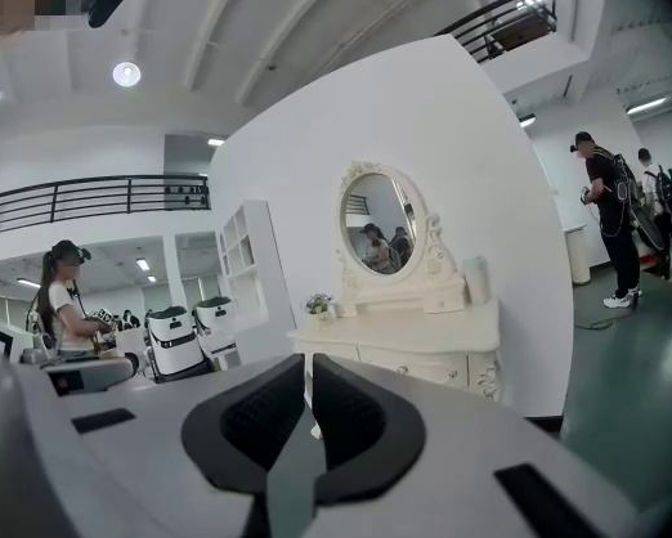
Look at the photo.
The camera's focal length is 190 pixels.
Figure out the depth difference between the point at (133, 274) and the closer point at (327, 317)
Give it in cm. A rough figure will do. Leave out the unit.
185

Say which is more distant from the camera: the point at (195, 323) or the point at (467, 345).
point at (195, 323)

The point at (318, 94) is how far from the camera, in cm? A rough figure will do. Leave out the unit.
112

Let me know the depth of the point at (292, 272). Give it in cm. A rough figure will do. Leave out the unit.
165

